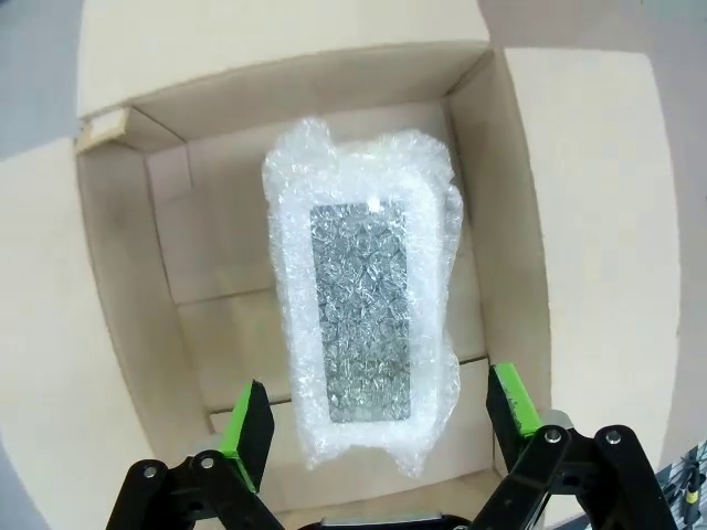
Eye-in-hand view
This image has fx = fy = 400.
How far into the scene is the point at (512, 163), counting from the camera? About 22.0 cm.
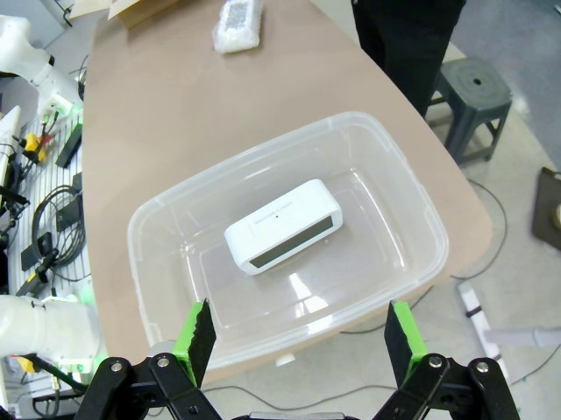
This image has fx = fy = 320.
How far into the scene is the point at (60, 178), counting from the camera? About 79.0 cm.
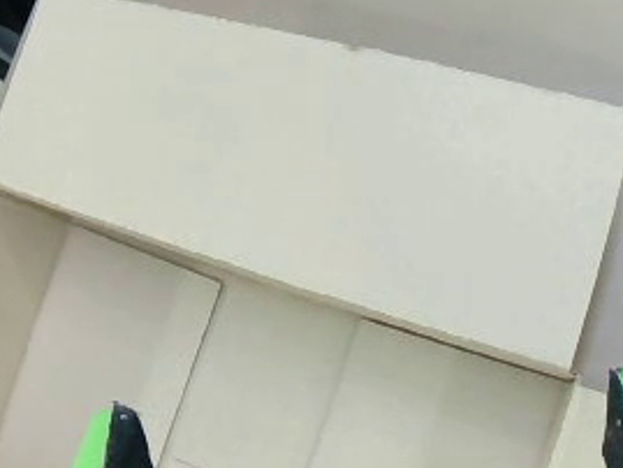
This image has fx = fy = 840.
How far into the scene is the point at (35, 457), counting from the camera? About 53.6 cm.
